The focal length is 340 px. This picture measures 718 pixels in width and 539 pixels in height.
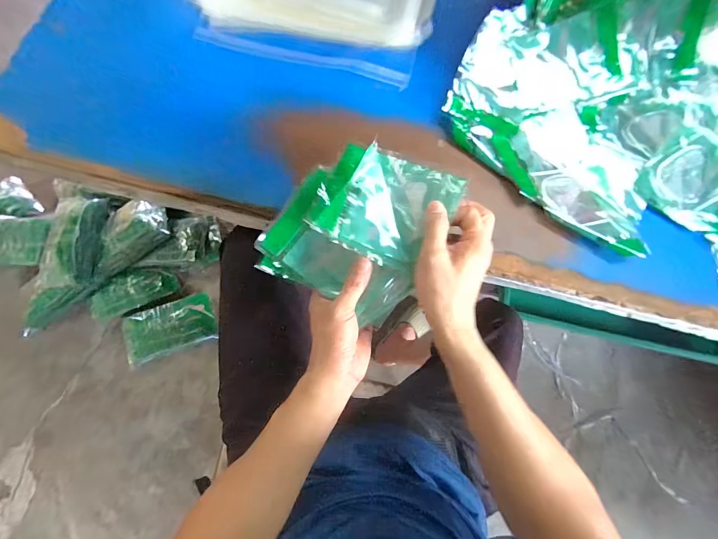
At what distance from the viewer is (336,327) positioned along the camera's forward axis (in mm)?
333

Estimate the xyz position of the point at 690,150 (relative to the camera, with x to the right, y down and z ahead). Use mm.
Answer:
(432, -155, 438)

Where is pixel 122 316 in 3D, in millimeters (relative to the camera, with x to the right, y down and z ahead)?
(-727, 145, 1034)

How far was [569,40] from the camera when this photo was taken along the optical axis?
0.458m

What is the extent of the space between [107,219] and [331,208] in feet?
3.237

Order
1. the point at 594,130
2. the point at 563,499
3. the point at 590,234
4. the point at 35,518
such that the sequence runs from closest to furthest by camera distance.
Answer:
the point at 563,499, the point at 590,234, the point at 594,130, the point at 35,518

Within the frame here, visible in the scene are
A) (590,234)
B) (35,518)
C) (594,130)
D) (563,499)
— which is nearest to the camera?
(563,499)

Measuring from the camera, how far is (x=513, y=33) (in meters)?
0.462

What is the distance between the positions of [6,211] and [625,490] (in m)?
2.073

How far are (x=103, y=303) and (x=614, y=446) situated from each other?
1646 mm

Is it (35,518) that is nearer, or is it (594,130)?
(594,130)

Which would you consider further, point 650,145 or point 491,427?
point 650,145

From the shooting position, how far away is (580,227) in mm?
422

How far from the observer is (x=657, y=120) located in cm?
45.2

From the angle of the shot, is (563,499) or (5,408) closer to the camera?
(563,499)

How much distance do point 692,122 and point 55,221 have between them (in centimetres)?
139.5

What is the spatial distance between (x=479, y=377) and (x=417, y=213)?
0.172 metres

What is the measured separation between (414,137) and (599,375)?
1123mm

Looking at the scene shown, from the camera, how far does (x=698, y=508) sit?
3.377 feet

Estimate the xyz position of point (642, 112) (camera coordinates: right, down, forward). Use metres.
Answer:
(0.386, -0.214, 0.458)

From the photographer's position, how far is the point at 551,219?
42.7 cm

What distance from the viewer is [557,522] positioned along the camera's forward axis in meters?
0.295

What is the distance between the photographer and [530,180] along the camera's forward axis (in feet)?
1.441
